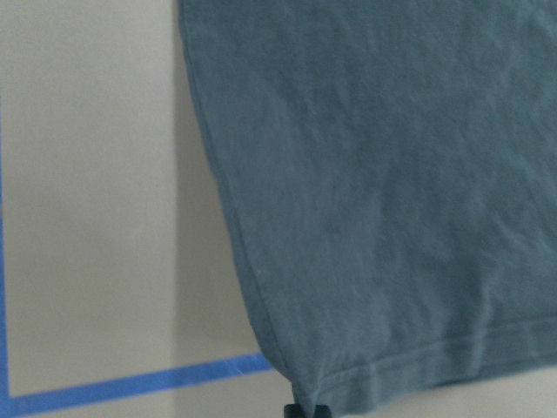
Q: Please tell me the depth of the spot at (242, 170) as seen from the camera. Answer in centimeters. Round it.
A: 22 centimeters
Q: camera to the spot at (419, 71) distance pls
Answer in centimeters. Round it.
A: 26 centimeters
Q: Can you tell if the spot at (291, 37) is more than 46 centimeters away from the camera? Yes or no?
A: no
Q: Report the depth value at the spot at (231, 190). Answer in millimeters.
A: 221 millimeters
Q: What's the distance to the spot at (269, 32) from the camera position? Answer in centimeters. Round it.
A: 24 centimeters
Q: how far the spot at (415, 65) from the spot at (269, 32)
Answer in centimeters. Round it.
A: 10 centimeters
